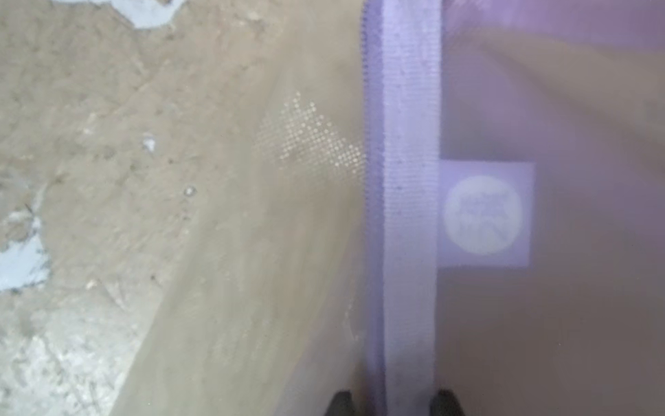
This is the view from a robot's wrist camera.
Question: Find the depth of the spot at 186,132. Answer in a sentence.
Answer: It's 10.1 centimeters away.

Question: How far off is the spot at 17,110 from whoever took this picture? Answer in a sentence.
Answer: The camera is 10.3 centimeters from the spot at 17,110.

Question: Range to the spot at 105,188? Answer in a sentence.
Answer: I'd estimate 10.3 centimeters.

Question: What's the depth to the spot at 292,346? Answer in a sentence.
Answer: The depth is 10.4 centimeters.

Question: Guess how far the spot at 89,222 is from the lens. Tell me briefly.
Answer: Roughly 10.4 centimeters.

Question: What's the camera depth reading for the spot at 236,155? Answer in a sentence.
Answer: I'd say 10.1 centimeters.

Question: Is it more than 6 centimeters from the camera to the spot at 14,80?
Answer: yes

